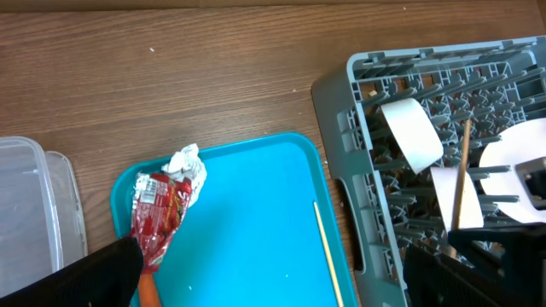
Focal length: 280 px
1. Relative to the red snack wrapper seen at 162,194, is steering to the right a move away from or toward it?
away from
2. Should someone behind the camera, looking the same way, grab the red snack wrapper seen at 162,194 with their left or right hand if they want to reach across their body?
right
